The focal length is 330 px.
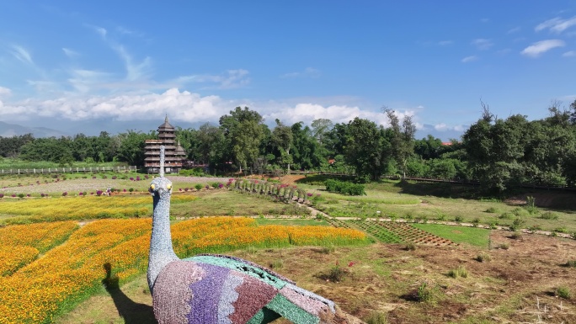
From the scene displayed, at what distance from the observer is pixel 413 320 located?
33.2ft

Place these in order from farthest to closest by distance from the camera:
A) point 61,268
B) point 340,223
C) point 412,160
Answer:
point 412,160, point 340,223, point 61,268

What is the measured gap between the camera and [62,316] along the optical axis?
1004cm

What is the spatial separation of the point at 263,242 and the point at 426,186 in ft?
103

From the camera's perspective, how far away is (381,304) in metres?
11.2

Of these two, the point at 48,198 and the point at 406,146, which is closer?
the point at 48,198

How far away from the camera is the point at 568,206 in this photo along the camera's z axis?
3027cm

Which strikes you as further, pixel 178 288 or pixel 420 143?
pixel 420 143

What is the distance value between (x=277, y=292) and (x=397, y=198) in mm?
31827

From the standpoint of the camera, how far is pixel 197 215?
25484mm

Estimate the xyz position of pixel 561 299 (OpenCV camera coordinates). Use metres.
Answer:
(9.58, 4.81, 11.44)

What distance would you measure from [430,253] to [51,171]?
64801mm

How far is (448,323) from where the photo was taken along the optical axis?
32.5 feet

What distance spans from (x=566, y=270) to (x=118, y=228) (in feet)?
73.4

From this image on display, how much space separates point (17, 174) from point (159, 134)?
23.6 meters

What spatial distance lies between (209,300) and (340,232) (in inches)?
494

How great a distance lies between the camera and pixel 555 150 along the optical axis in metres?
33.7

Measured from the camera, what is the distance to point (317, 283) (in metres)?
13.0

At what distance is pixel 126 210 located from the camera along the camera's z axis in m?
25.5

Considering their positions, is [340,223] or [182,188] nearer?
[340,223]

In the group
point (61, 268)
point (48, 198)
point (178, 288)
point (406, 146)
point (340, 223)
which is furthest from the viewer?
point (406, 146)

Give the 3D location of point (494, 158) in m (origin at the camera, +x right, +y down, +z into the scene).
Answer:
(22.69, -0.37, 35.81)

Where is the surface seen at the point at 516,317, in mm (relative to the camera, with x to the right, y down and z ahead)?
(7170, 4885, 10234)
